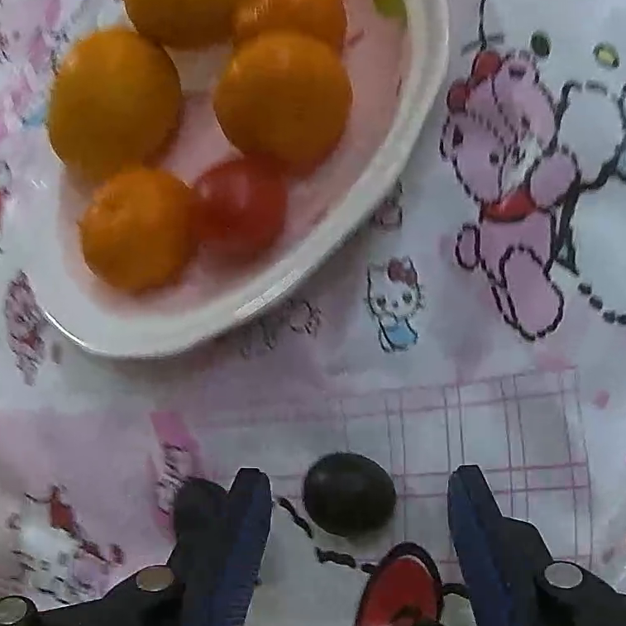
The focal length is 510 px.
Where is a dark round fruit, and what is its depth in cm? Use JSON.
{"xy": [349, 494], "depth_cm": 12.7}
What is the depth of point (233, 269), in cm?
15.7
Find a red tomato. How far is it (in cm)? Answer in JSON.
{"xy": [244, 192], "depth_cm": 14.0}
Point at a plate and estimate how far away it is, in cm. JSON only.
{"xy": [395, 54], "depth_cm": 14.6}
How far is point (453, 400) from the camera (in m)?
0.129
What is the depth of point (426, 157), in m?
0.136
